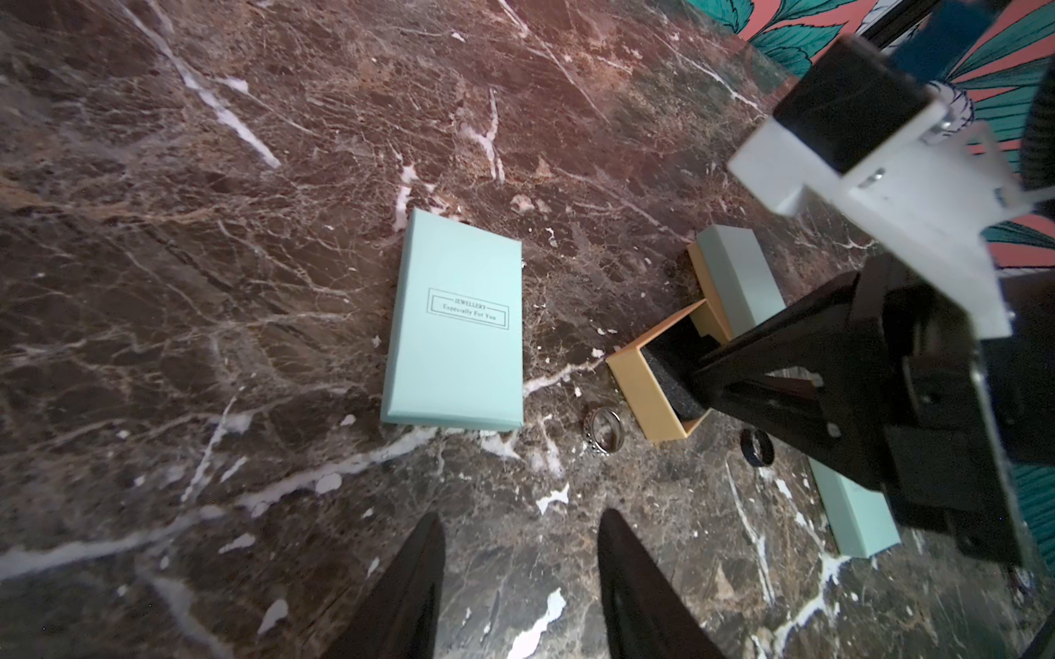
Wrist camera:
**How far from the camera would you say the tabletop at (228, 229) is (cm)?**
14.4 centimetres.

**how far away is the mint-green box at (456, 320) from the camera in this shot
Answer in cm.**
The mint-green box at (456, 320) sits about 14.5 centimetres away.

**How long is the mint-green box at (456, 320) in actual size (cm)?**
Roughly 8.1 centimetres at its longest.

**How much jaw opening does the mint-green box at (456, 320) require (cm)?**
Maybe 5.2 centimetres.

